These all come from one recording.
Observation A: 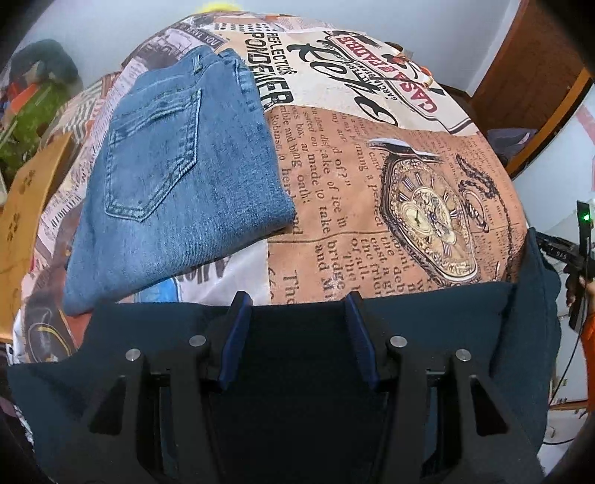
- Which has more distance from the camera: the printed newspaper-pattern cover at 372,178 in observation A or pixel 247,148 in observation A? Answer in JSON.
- {"result": "printed newspaper-pattern cover at 372,178 in observation A"}
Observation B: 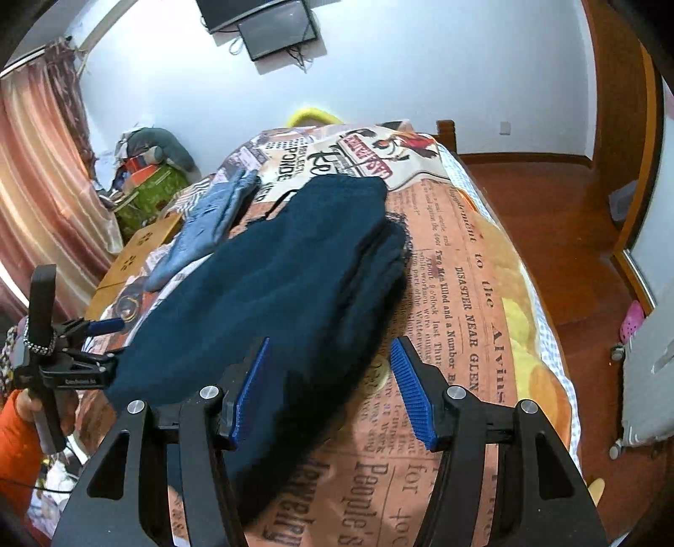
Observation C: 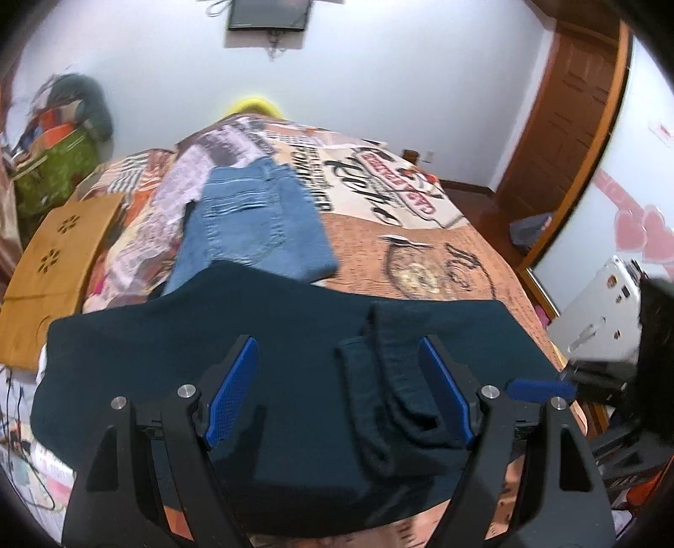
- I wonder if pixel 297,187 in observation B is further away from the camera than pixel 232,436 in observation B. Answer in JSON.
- {"result": true}
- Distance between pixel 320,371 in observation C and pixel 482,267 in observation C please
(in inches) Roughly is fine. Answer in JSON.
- {"result_in": 14}
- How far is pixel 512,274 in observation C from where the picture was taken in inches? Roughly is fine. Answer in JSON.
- {"result_in": 18}
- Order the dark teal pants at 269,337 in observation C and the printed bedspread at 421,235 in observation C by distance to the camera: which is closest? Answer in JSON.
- {"result": "dark teal pants"}
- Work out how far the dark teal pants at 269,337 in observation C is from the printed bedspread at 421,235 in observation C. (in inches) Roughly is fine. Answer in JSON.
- {"result_in": 14}
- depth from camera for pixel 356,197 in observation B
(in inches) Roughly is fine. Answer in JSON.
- {"result_in": 11}
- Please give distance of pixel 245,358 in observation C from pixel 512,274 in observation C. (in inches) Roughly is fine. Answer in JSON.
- {"result_in": 21}
